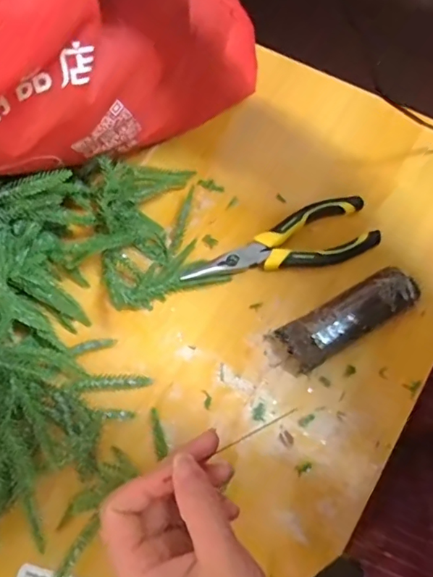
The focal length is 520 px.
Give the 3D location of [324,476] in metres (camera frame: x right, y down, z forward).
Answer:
(0.078, 0.135, 0.384)

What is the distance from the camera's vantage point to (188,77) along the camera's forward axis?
44.7 centimetres

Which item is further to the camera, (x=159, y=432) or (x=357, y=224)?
(x=357, y=224)

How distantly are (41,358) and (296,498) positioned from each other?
0.21 m

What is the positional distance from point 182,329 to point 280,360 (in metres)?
0.08

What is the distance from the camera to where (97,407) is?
404 mm

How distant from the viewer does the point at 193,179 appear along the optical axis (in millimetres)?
466

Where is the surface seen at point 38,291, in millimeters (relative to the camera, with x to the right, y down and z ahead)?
(-143, 2, 420)

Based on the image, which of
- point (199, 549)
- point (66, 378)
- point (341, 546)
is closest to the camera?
point (199, 549)

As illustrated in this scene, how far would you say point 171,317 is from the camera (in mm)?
427

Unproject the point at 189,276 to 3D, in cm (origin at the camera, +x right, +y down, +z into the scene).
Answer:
(-2.2, -1.0, 42.6)

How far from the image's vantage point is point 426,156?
446mm

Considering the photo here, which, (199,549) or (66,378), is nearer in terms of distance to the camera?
(199,549)

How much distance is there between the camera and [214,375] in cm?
41.0

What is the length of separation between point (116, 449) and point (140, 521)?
5.56 inches

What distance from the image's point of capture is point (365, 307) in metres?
0.40

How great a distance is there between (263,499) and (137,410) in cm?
11.3

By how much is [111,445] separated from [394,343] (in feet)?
0.76

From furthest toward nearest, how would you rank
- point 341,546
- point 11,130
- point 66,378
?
point 66,378, point 341,546, point 11,130

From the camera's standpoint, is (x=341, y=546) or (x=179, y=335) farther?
(x=179, y=335)

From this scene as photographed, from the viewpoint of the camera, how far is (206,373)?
0.41 meters

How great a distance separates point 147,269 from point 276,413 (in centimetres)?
15.9

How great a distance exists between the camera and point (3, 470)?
0.36 metres
